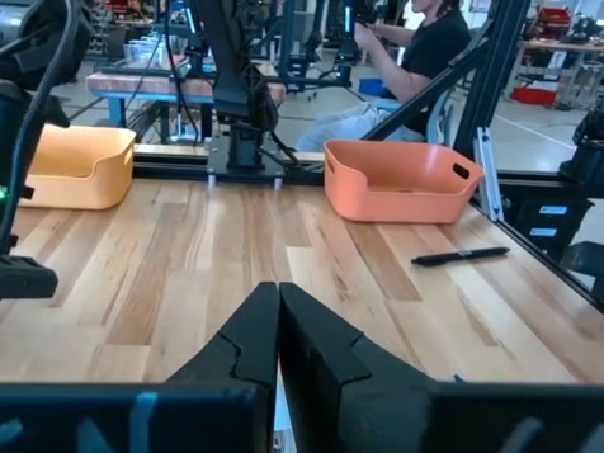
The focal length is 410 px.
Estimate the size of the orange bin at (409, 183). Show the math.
Real size ≈ 20.1 cm
Edges: (325, 180), (478, 184)
Size in pixels = √((478 - 325)² + (184 - 180)²) = 153 px
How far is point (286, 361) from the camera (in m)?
0.088
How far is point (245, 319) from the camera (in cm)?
8.1
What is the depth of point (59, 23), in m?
0.278
